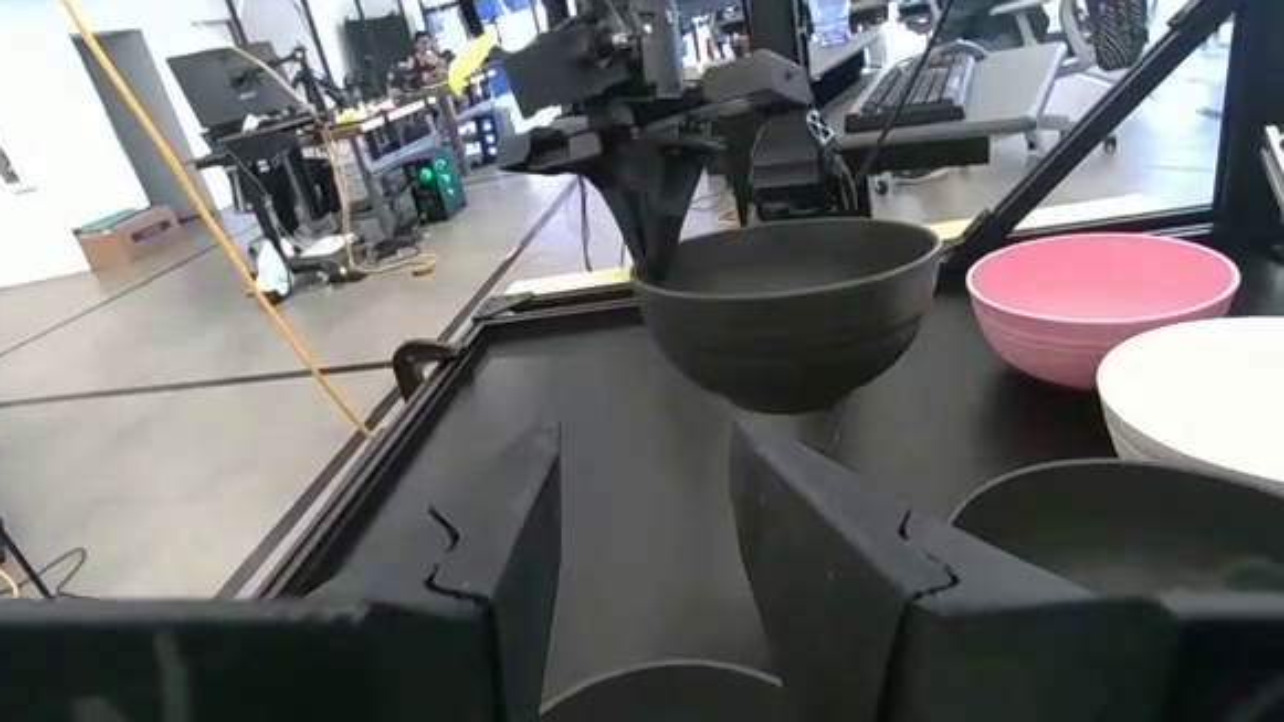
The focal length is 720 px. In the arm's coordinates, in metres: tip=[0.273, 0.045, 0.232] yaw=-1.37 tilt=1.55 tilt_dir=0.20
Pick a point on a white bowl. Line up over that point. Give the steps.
White bowl: at (1192, 376)
Spot straight below the gripper: below the picture
Gap right in the picture ≈ 0.298 m
Gap up in the picture ≈ 0.265 m
Picture right, in the arm's axes = (cos(yaw), sin(yaw)) = (cos(-1.37), sin(-1.37)) = (0.199, -0.980)
Picture up, in the arm's axes = (-sin(yaw), cos(yaw)) = (0.980, 0.199)
Move = gap right × picture right + gap up × picture up = 0.298 × (0.199, -0.980) + 0.265 × (0.980, 0.199) = (0.319, -0.239) m
Goal = tip + move = (0.273, 0.045) + (0.319, -0.239) = (0.592, -0.194) m
Distance to move = √(0.319² + (-0.239)²) = 0.399 m
Lined up to begin with (within 0.02 m)? 0.399 ≥ 0.02, so no
